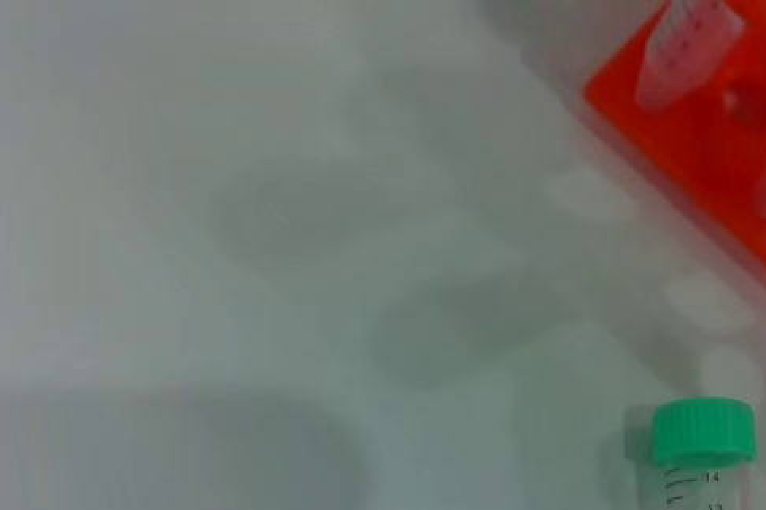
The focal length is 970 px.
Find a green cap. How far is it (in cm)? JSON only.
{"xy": [704, 432], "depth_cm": 18.7}
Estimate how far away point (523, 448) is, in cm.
19.6
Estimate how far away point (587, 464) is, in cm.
19.9
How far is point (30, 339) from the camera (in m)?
0.175
